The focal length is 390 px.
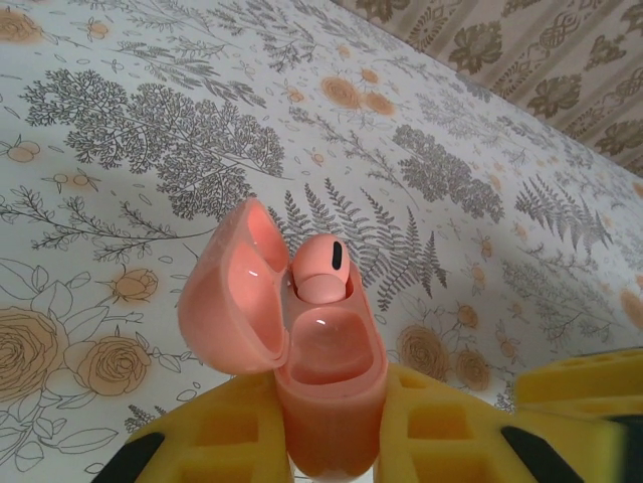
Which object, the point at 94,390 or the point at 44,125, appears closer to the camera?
the point at 94,390

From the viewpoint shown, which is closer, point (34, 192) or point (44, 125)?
point (34, 192)

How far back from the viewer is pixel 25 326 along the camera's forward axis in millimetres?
168

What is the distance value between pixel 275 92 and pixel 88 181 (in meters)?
0.164

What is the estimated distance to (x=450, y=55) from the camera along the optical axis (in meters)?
0.518

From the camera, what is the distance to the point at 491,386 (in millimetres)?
264

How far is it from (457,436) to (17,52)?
30.2 centimetres

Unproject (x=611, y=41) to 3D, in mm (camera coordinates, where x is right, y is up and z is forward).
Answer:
(356, 248, 482)

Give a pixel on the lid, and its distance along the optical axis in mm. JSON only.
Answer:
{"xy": [233, 287], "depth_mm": 67}

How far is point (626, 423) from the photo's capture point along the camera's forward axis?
0.109m

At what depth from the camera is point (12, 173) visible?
197 mm

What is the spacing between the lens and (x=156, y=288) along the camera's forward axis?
200mm

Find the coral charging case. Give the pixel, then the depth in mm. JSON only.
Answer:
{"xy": [332, 387], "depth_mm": 67}

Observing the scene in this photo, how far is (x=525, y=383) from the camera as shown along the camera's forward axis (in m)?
0.183

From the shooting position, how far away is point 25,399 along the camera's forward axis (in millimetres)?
156

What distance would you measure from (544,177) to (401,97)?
199mm

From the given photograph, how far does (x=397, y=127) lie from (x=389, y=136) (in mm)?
20

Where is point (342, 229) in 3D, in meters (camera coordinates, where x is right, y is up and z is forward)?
(0.012, 0.009, 0.275)
